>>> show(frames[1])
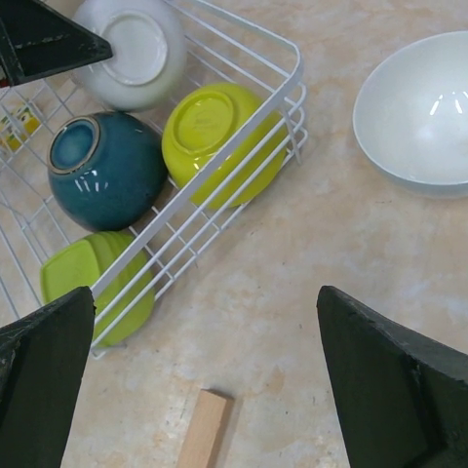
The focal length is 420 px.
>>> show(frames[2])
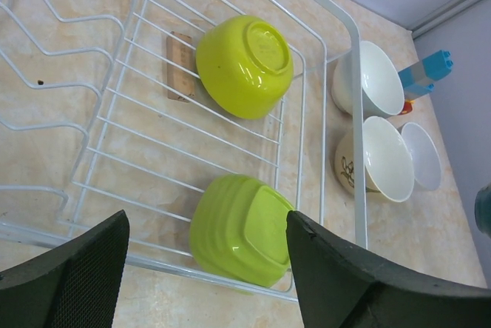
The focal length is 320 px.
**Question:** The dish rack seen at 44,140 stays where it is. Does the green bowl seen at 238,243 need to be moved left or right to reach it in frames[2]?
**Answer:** left

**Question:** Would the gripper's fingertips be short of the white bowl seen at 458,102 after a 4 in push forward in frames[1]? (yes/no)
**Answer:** yes

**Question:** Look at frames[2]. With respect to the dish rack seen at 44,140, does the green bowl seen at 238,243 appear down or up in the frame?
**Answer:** down

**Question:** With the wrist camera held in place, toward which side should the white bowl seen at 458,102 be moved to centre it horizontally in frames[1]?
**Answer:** left

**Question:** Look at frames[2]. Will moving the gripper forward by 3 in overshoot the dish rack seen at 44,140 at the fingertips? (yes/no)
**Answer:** no

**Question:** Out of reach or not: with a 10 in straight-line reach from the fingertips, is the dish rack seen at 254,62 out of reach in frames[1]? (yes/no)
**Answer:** yes

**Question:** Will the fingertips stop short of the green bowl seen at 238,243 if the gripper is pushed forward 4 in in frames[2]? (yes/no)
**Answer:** no

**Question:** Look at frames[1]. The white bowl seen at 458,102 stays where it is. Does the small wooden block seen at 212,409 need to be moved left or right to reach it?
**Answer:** right

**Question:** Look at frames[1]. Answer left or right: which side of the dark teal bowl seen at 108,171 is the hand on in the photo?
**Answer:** right

